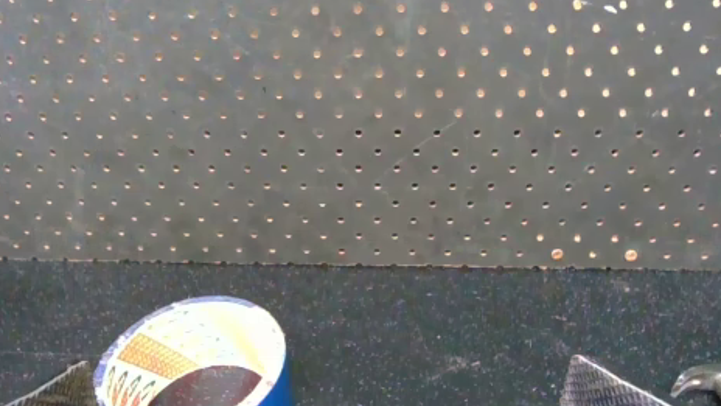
Question: Which lies at the greater depth: the surface at (358, 143) or the surface at (459, 391)?
1: the surface at (459, 391) 2: the surface at (358, 143)
Answer: 2: the surface at (358, 143)

Question: Depth check: is the tape roll at (196, 391) in front of the pegboard at (426, 111) from the camera's point of view?
1: No 2: Yes
Answer: 2: Yes

Question: What's the depth to the surface at (617, 405)?
1: 0.083 m 2: 0.162 m 3: 0.043 m 4: 0.022 m
Answer: 1: 0.083 m

Question: Find the distance between the surface at (327, 201) and the camera.
1: 0.165 m 2: 0.245 m 3: 0.365 m
Answer: 3: 0.365 m

Question: What's the camera depth reading for the surface at (696, 103)?
1: 0.173 m 2: 0.329 m 3: 0.091 m
Answer: 2: 0.329 m

